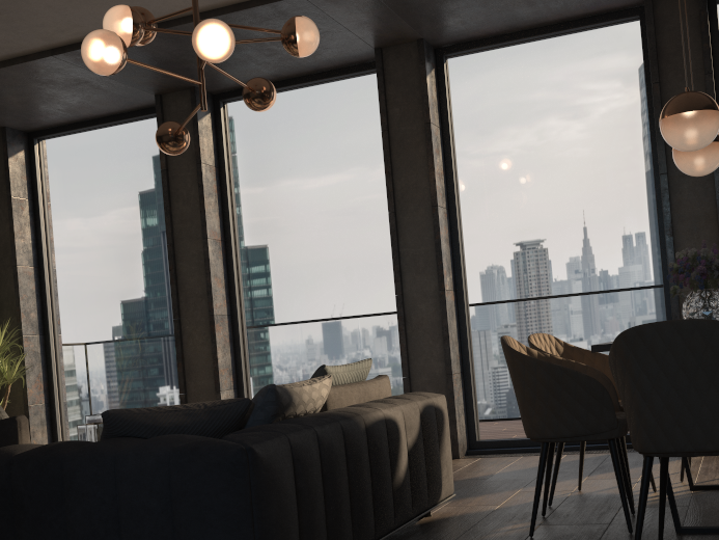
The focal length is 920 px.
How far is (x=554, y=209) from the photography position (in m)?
6.52

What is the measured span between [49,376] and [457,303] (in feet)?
12.5

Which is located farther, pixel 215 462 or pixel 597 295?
pixel 597 295

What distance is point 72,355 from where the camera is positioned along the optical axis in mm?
8140

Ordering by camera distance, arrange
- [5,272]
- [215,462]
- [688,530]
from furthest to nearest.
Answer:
1. [5,272]
2. [688,530]
3. [215,462]

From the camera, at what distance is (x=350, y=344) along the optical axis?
7.10m

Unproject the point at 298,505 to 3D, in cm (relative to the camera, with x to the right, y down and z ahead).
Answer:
(-20, 76, 294)

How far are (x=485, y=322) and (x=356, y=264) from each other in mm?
1121

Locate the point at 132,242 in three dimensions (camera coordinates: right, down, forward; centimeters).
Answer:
(-193, -23, 794)

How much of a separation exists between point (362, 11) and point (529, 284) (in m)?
2.19

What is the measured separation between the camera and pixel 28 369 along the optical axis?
7987 mm

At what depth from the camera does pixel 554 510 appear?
420cm

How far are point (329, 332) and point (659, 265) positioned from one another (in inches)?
99.8

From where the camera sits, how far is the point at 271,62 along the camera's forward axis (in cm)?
697

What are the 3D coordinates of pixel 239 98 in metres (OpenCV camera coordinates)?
(-0.97, -1.38, 7.58)

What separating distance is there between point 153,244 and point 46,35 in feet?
6.92

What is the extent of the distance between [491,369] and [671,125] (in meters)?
3.28

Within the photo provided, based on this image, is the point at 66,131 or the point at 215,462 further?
the point at 66,131

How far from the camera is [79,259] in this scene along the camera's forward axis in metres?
8.15

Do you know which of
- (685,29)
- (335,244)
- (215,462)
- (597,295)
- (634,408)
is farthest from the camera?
(335,244)

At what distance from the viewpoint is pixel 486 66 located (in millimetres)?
6776

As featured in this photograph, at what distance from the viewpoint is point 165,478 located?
2.80 metres

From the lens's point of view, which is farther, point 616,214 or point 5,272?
point 5,272
